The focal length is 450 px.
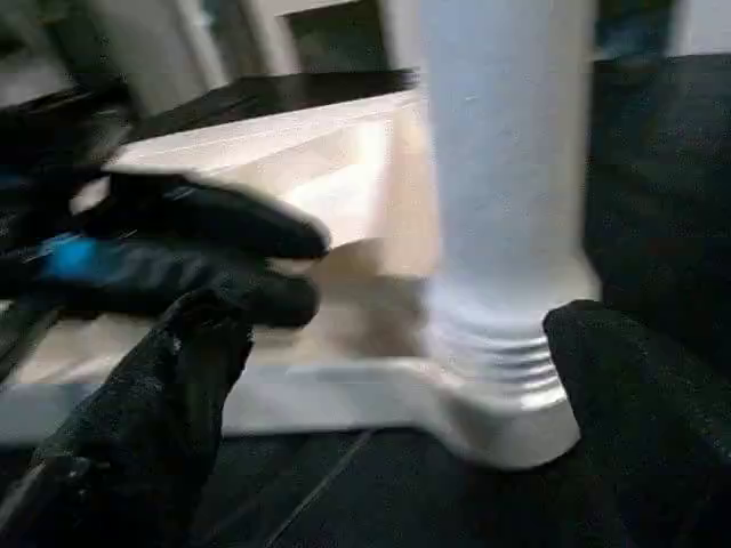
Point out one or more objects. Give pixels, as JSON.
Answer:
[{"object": "leg", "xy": [504, 228]}]

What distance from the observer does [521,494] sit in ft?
0.52

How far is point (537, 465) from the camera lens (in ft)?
0.54
